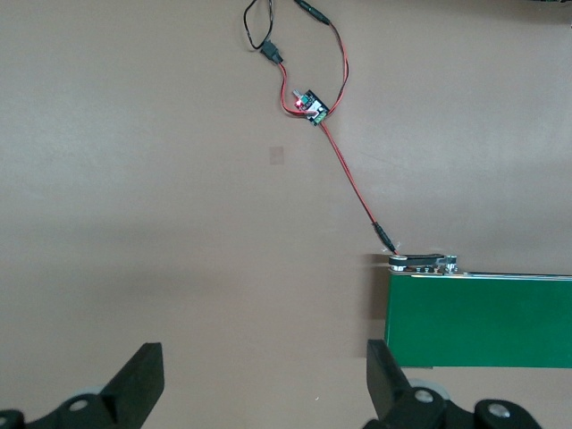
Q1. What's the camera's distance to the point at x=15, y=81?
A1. ~536 mm

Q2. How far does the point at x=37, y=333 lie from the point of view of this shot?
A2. ~579 mm

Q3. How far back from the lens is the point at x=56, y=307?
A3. ~577 mm

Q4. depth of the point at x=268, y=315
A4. ~600 mm

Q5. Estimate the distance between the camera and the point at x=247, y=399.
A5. ~615 mm

